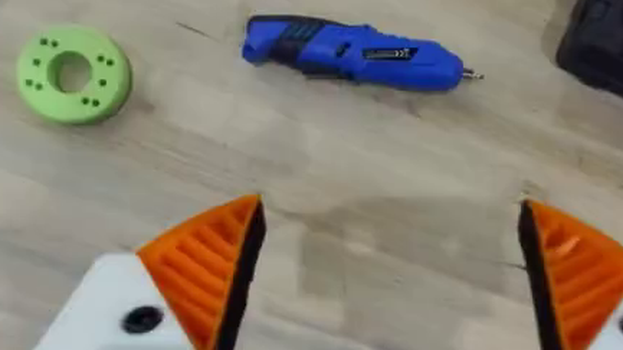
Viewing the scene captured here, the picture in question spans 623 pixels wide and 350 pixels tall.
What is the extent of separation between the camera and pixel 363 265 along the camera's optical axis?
0.504 m

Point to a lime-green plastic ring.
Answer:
[71, 71]

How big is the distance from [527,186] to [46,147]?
17.95 inches

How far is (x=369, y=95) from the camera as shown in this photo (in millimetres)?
516

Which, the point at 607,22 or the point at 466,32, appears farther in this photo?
the point at 466,32

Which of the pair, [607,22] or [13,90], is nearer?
[607,22]

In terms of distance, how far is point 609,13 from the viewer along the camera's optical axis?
0.461 metres

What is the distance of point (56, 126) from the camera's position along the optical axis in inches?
20.12

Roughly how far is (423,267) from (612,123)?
0.249m

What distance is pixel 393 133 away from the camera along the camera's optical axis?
0.513 metres

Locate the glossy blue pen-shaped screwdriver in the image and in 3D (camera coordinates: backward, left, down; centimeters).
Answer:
(351, 52), at (-47.5, -3.7, -11.0)

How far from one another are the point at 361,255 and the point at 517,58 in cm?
25.6

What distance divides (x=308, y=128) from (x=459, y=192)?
0.529ft

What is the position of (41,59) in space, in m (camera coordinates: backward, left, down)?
(-0.495, 0.234, -0.101)

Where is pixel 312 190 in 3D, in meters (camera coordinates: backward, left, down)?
(-0.509, -0.002, 0.015)

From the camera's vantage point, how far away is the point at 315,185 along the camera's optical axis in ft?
1.670

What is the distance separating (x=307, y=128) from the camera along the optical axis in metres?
0.513

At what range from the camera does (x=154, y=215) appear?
1.660 ft
